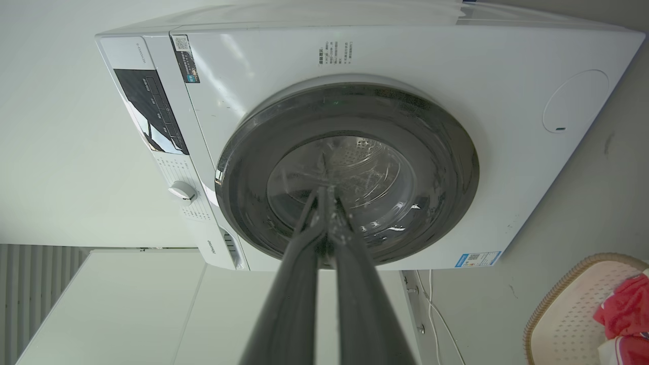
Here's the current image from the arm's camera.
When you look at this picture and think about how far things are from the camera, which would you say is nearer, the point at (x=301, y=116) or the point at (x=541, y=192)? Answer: the point at (x=301, y=116)
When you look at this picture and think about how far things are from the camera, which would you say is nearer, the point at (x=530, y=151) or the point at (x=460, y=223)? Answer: the point at (x=530, y=151)
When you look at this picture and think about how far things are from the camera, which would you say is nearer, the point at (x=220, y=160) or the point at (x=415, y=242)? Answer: the point at (x=220, y=160)
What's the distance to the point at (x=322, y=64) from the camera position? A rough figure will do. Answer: 359 millimeters
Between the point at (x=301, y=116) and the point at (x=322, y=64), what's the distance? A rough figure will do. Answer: 80 millimeters
